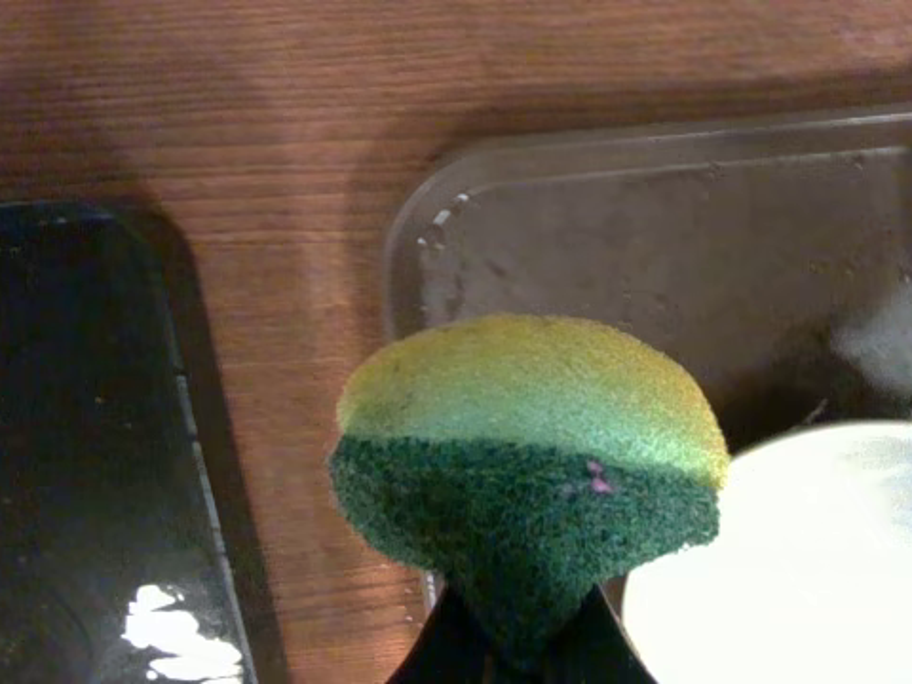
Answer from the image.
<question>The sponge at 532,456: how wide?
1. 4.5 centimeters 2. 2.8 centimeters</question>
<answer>1</answer>
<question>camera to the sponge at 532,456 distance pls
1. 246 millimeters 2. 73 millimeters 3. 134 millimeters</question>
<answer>2</answer>
